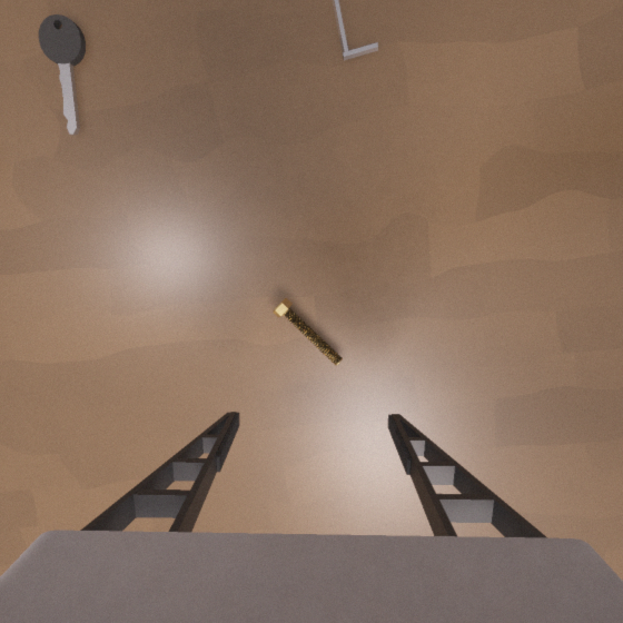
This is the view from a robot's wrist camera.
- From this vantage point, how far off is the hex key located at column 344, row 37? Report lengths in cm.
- I'd say 15.5 centimetres.
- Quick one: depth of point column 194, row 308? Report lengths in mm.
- Roughly 187 millimetres from the viewpoint.
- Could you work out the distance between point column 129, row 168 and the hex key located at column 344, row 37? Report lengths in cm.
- About 12.1 centimetres, straight-line.
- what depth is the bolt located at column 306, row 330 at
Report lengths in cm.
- Maybe 18.1 centimetres.
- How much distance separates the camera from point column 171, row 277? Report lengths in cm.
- Around 18.4 centimetres.
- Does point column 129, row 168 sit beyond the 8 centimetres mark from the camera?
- yes
